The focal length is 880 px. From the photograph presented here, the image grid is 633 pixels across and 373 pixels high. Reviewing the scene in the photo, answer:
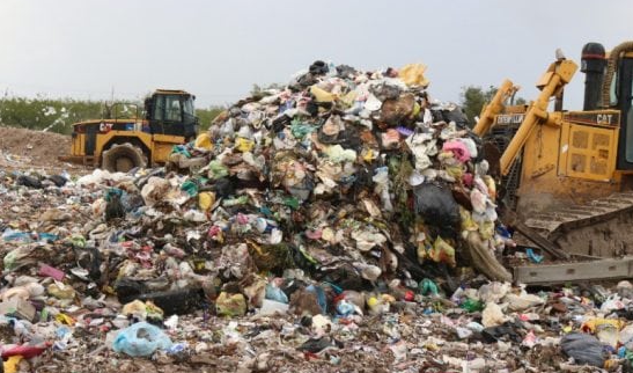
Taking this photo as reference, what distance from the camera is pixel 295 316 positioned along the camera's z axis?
6.04 m

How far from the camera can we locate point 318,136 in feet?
24.3

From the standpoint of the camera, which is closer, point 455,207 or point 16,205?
point 455,207

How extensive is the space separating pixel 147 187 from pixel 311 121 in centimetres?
151

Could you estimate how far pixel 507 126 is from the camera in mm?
8935

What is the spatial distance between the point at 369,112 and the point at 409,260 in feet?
4.22

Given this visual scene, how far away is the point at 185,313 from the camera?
614 centimetres

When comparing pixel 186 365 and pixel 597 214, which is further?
pixel 597 214

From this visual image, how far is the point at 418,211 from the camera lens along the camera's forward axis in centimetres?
699

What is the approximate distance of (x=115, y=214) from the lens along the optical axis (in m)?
7.93

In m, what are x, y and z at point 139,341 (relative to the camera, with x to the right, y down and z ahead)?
(-1.01, 0.89, 5.12)

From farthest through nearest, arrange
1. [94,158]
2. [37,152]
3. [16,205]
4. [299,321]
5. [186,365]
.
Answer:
[37,152]
[94,158]
[16,205]
[299,321]
[186,365]

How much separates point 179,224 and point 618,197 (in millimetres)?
4207

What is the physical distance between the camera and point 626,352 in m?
5.54

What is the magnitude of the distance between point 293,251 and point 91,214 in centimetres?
312

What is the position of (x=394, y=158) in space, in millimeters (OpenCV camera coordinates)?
(636, -233, 7235)

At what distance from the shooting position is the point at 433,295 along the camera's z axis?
695cm

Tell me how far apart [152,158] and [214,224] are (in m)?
11.8

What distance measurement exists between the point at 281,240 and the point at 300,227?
0.25m

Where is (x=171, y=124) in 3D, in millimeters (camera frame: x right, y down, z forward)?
(-2965, -1268, 18510)

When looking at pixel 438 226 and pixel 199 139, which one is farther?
pixel 199 139

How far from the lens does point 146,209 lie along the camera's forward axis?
7428 millimetres

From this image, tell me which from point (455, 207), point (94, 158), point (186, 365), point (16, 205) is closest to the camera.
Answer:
point (186, 365)
